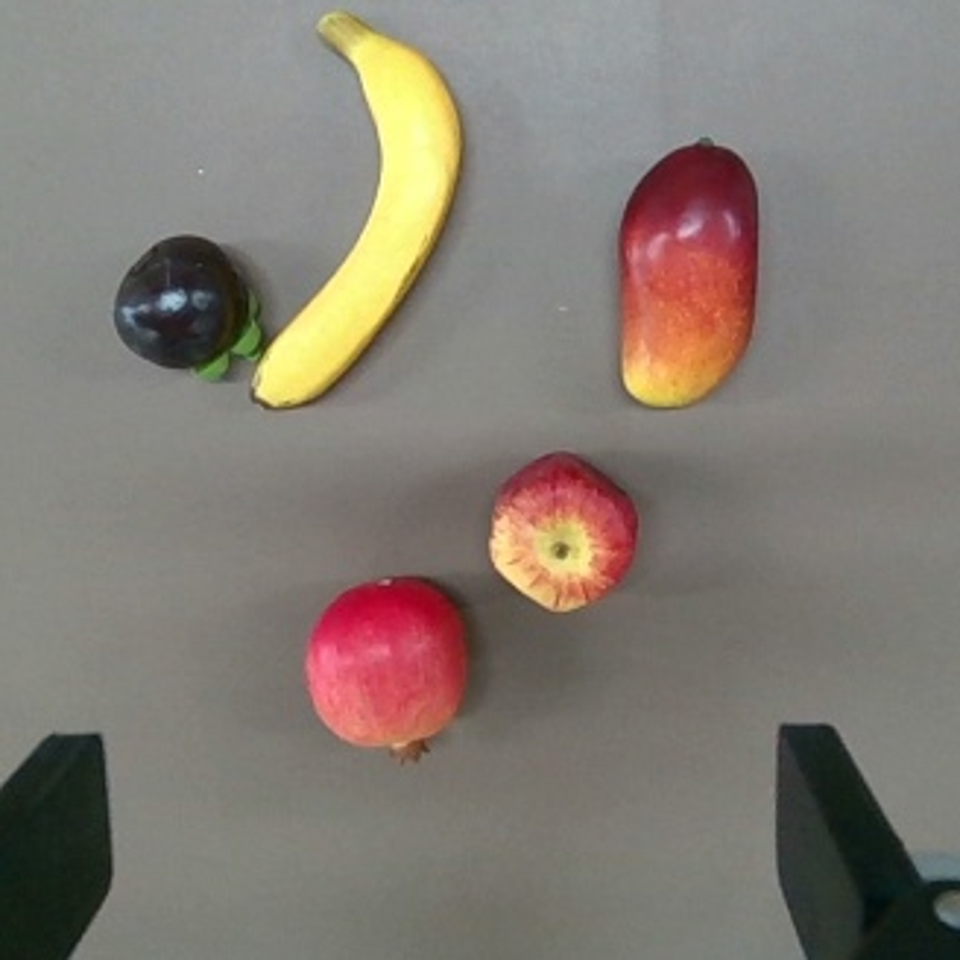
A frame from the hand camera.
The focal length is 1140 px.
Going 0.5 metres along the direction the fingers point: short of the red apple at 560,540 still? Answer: Nope.
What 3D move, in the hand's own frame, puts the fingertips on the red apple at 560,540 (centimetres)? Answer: Right: 2.7 centimetres, down: 6.5 centimetres and forward: 34.5 centimetres.
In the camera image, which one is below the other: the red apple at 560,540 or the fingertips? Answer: The fingertips.
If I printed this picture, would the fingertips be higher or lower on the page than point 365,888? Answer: Higher.
